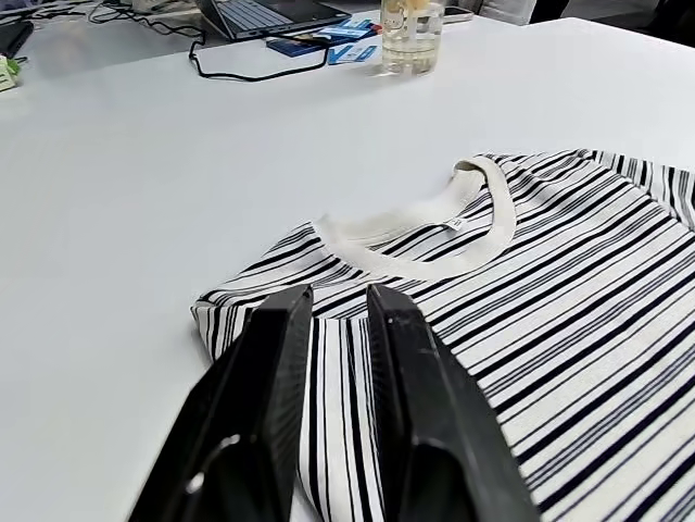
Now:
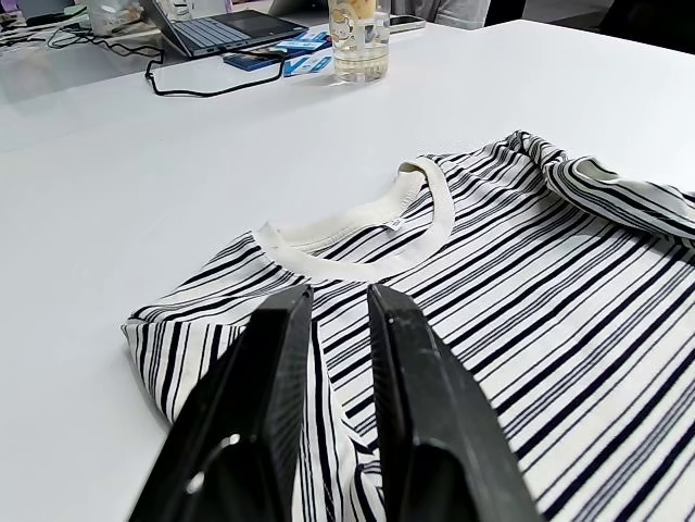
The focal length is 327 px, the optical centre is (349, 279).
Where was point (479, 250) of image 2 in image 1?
[543, 256]
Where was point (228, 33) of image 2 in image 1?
[270, 16]
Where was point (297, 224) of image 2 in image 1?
[351, 218]
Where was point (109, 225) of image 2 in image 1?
[165, 207]
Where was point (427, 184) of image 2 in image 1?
[486, 184]
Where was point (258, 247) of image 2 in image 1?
[319, 238]
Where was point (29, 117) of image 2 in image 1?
[75, 92]
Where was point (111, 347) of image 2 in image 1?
[177, 329]
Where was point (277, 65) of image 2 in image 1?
[321, 52]
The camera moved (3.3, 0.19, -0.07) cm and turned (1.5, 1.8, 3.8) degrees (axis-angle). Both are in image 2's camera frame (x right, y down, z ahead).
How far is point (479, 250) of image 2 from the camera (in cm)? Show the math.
Match in image 1: (543, 256)
Lens distortion: small
Without the rotation = (543, 256) rotated by (-1.5, -1.8, -3.8) degrees = (527, 253)
Disparity in x = 527 - 479 = 48 px
Pixels from centre = 527 - 349 = 178 px
Depth = (focal length * move right - pixels from centre * move ahead) / disparity = (327 * 3.3 - 178 * (-0.07)) / 48 = (1079.1 - (-12.46)) / 48 = 1091.56 / 48 = 22.7 cm
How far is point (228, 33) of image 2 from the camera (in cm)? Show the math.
Match in image 1: (270, 16)
Lens distortion: small
Without the rotation = (270, 16) rotated by (-1.5, -1.8, -3.8) degrees = (244, 34)
Disparity in x = 244 - 228 = 16 px
Pixels from centre = 244 - 349 = -105 px
Depth = (focal length * move right - pixels from centre * move ahead) / disparity = (327 * 3.3 - (-105) * (-0.07)) / 16 = (1079.1 - 7.35) / 16 = 1071.75 / 16 = 67.0 cm
